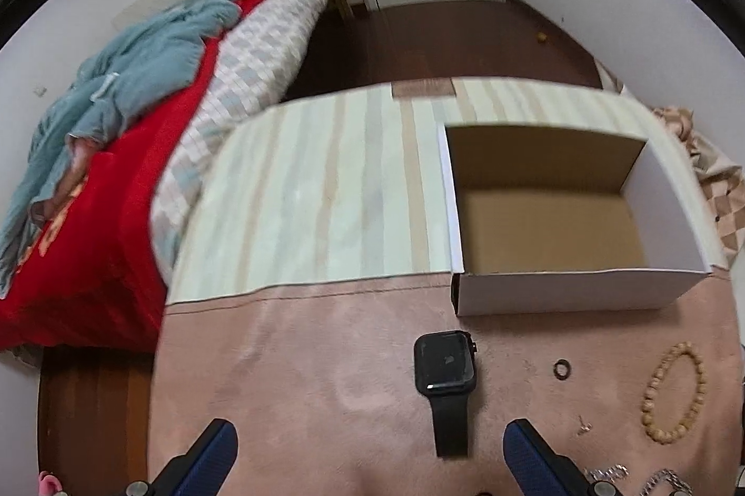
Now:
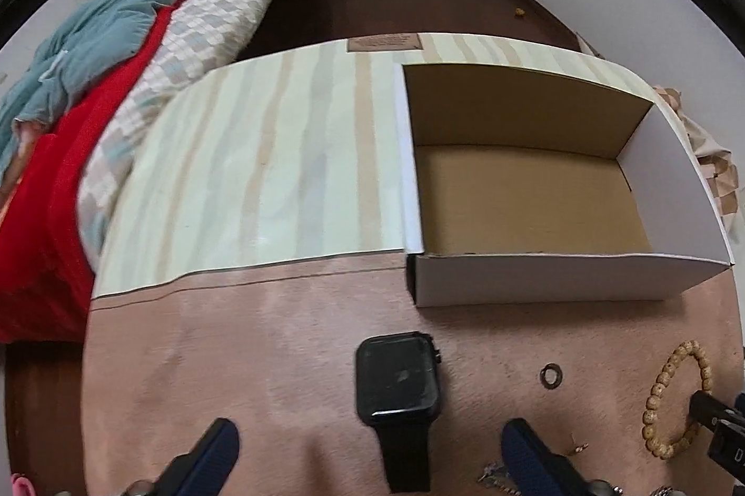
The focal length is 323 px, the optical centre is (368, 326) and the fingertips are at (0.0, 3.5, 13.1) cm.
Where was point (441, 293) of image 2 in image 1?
[476, 305]
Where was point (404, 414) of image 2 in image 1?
[451, 386]
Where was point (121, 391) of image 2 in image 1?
[197, 384]
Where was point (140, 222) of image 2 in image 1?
[216, 242]
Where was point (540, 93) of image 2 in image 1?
[557, 143]
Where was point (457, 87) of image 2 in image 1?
[489, 142]
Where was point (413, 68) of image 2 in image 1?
[454, 129]
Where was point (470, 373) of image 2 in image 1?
[498, 366]
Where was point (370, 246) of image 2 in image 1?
[421, 269]
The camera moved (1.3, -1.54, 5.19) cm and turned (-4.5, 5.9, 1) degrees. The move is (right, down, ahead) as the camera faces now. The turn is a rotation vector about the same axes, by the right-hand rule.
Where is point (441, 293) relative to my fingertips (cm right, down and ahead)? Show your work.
In image 1: (476, 305)
Lens distortion: too large to triangulate
Depth by eye ~ 14.9 cm
Right of the camera = (x - centre x) * depth / focal length = (441 - 368) * 14.9 / 323 = 3.4 cm
Down from the camera = (y - centre y) * depth / focal length = (293 - 326) * 14.9 / 323 = -1.5 cm
From the fingertips = (right, down, depth) - fingertips = (3.4, -1.5, 14.9) - (0.0, 3.5, 13.1) = (3.4, -5.0, 1.8) cm
Between the fingers? no
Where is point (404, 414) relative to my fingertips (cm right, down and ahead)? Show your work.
In image 1: (451, 386)
Lens distortion: small
With the camera's turn undone = (451, 386) rotated by (4.5, -5.9, -1) degrees = (416, 358)
Disparity in y = 358 - 414 = -56 px
Pixels from centre = 358 - 326 = 32 px
Depth = (focal length * move down - pixels from centre * move ahead) / disparity = (323 * (-1.54) - 32 * 5.19) / (-56) = (-497.42 - 166.08) / (-56) = -663.5 / (-56) = 11.8 cm
Right of the camera = (x - centre x) * depth / focal length = (404 - 368) * 11.8 / 323 = 1.3 cm
Down from the camera = (y - centre y) * depth / focal length = (414 - 326) * 11.8 / 323 = 3.2 cm
From the fingertips = (right, down, depth) - fingertips = (1.3, 3.2, 11.8) - (0.0, 3.5, 13.1) = (1.3, -0.3, -1.3) cm
Between the fingers? yes
